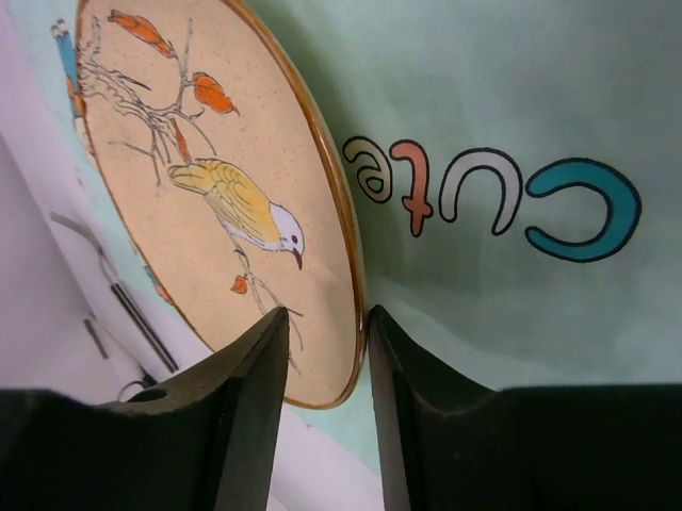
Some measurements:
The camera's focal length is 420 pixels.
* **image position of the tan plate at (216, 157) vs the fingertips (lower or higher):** higher
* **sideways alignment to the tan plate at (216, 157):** 5.0 cm to the left
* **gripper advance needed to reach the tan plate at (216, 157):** 7.2 cm
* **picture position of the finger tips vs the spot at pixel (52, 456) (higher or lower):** higher
